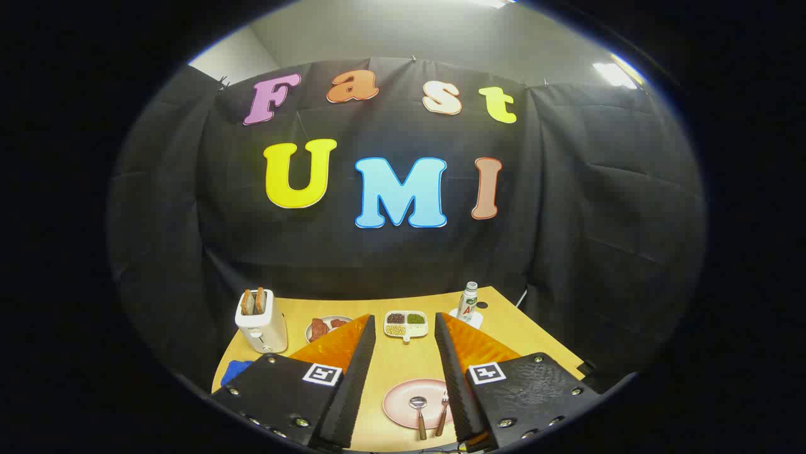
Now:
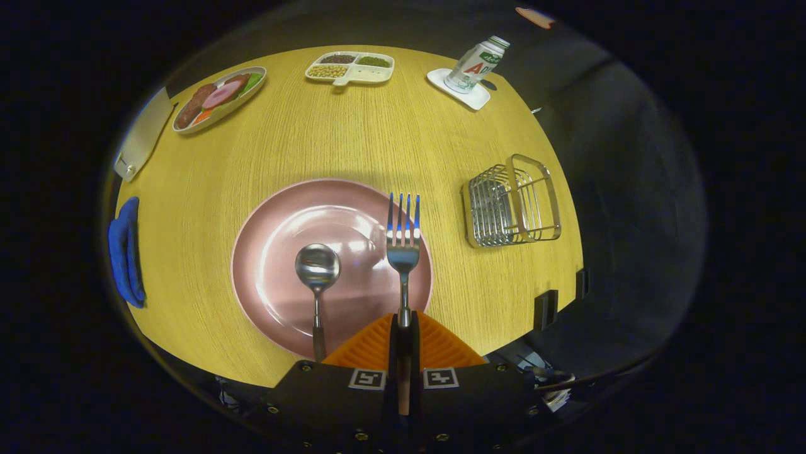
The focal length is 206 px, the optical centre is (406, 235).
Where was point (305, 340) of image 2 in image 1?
hidden
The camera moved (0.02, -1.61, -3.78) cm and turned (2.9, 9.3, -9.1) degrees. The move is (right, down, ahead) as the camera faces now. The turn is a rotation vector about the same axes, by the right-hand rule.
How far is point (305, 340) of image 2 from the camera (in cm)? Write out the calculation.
Same point in image 1: hidden, so can't triangulate
Depth ~ 16.9 cm
